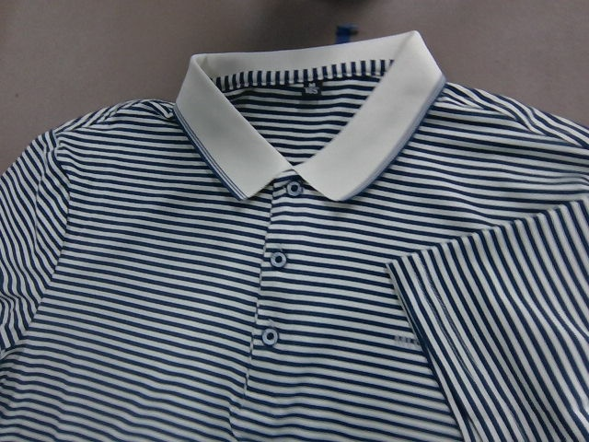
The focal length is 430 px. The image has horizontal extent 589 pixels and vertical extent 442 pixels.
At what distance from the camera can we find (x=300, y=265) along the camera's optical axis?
0.277 m

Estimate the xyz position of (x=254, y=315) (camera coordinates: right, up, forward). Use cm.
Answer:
(-2.7, -6.2, 27.7)

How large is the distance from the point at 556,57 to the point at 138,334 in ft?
1.091

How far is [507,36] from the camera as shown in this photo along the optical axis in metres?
0.288

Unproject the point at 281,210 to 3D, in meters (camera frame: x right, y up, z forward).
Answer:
(-0.010, 0.006, 0.287)

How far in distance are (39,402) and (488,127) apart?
35.1 centimetres

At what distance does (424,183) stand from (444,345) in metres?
0.101

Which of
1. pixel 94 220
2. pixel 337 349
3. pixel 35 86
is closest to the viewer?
pixel 337 349

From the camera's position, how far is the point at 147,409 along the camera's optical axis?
274 millimetres

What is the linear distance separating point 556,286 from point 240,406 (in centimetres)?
20.0

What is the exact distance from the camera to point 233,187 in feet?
0.963

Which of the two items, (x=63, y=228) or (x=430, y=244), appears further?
(x=63, y=228)

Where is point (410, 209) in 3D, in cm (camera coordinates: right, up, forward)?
(7.4, 0.7, 27.5)

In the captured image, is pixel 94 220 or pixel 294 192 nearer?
pixel 294 192

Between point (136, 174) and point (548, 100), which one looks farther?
point (136, 174)

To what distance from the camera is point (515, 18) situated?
0.289m

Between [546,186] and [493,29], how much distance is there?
11.6cm

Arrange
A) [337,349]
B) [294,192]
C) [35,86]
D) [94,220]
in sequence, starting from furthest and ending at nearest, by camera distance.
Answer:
[35,86] > [94,220] > [294,192] > [337,349]

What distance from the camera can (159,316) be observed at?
0.943 ft

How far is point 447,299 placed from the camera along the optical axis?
0.844 feet

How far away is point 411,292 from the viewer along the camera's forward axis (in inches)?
10.20

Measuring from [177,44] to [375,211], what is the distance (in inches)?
8.11

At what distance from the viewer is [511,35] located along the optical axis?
287 millimetres
